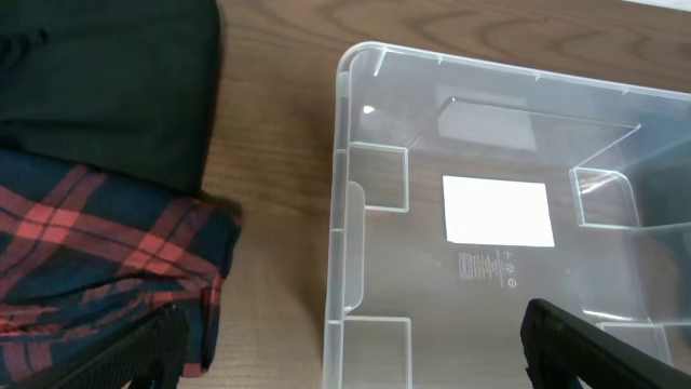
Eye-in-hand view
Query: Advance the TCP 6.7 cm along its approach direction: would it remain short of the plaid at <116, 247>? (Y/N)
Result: Y
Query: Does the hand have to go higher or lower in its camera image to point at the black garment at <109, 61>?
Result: Up
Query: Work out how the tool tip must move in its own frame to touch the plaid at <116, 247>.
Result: Left: 16.9 cm / down: 7.5 cm / forward: 14.0 cm
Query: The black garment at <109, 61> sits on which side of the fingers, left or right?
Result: Left
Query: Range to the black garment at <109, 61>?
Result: 29.7 cm
